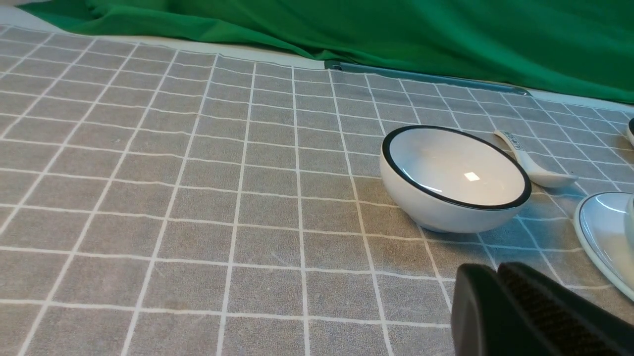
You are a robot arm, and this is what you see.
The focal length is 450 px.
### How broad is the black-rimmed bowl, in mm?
110mm

